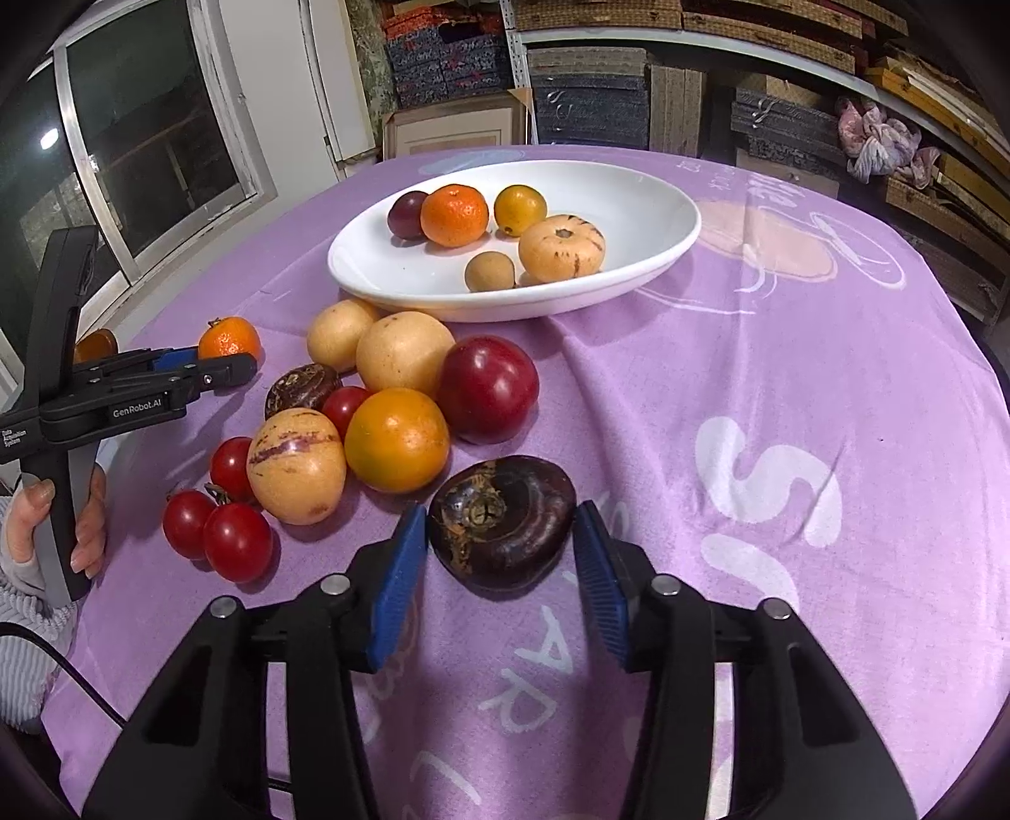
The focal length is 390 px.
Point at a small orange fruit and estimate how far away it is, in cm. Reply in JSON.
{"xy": [454, 214], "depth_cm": 23.2}
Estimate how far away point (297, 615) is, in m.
0.064
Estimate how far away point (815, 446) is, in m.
0.129
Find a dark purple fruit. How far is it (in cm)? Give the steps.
Position in the image: (499, 519)
Edge pixels: (428, 511), (567, 533)
Size in pixels = sqrt((567 - 428)^2 + (533 - 511)^2) = 141 px
Actual size: about 4.4 cm
Depth = focal length * actual size / size in pixels = 390 * 4.4 / 141 = 12.2 cm
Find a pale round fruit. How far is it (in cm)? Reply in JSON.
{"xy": [296, 468], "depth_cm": 11.9}
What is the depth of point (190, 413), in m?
0.209
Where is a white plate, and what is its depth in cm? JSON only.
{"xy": [650, 223], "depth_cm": 24.2}
